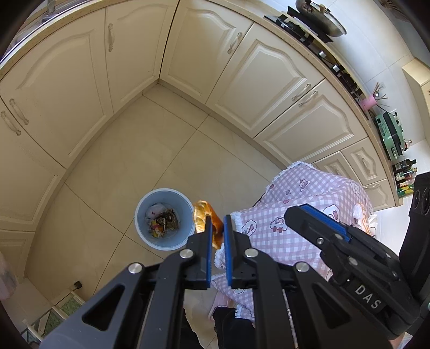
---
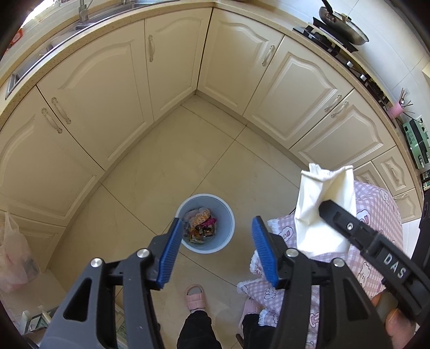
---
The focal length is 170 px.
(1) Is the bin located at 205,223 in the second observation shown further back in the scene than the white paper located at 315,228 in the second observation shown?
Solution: Yes
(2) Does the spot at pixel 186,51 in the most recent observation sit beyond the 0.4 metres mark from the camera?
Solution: Yes
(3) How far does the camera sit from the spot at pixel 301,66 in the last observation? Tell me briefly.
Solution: Its depth is about 0.581 metres.
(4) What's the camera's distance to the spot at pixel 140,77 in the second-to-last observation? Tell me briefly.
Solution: Roughly 0.780 metres.
